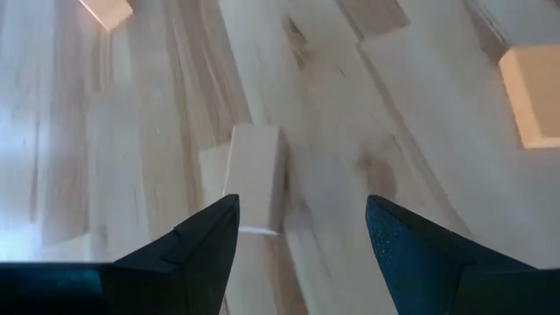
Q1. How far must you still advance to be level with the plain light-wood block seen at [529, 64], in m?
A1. 0.079 meters

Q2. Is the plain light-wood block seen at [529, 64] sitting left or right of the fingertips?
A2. right

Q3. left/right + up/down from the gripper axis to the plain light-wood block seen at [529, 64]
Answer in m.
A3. right: 0.136 meters, up: 0.052 meters

